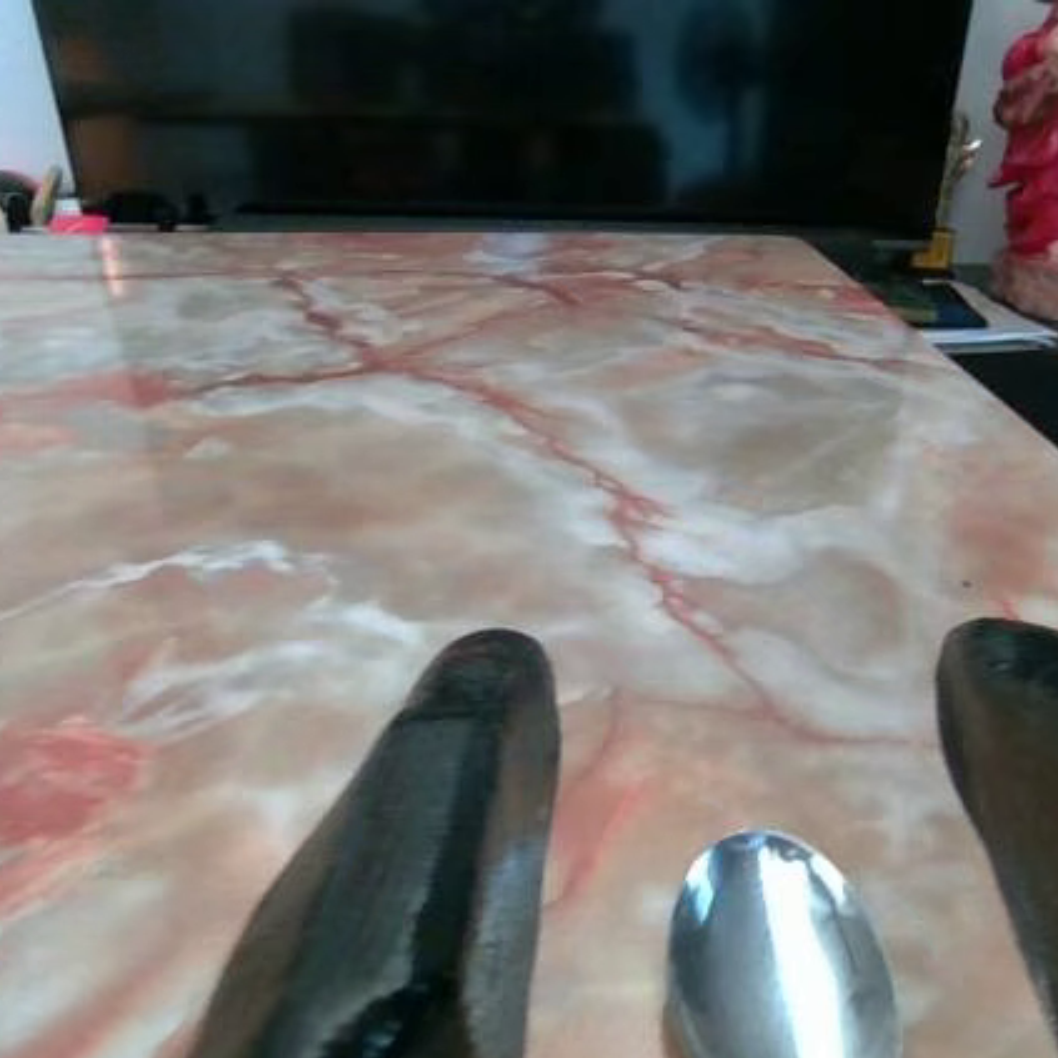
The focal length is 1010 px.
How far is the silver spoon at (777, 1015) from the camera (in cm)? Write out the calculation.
True size: about 3.9 cm
Edge pixels: (666, 1015), (899, 1015)
Apparent size = 899 - 666 = 233 px
Distance = focal length * true size / apparent size = 1010 * 3.9 / 233 = 16.9 cm
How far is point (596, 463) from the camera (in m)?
0.39
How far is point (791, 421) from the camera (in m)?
0.44
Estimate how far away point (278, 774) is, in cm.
23.1
